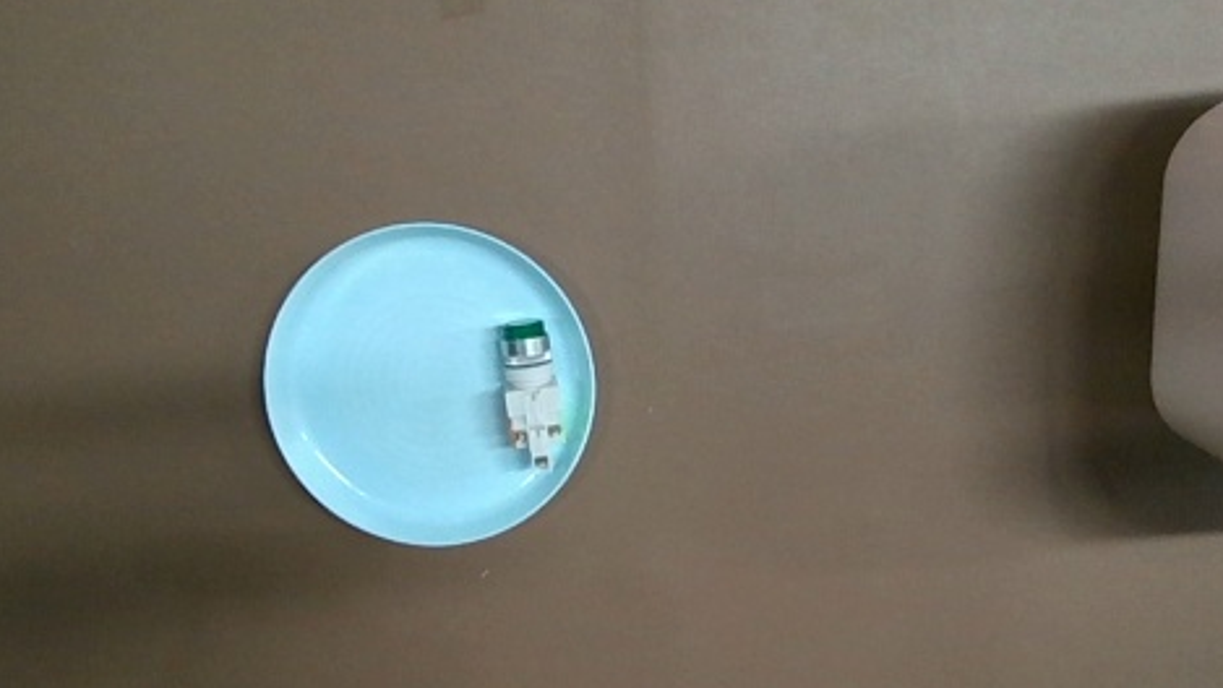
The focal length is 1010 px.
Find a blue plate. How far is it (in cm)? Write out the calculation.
Pixel: (379, 376)
Edge pixels: (264, 385), (593, 385)
Apparent span = 593 - 264 = 329 px
True span ≈ 18.5 cm
Distance from the camera = focal length * true span / apparent span = 1010 * 18.5 / 329 = 56.8 cm
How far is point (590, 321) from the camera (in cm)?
57.5
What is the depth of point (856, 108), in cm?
54.9
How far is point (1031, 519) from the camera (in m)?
0.611
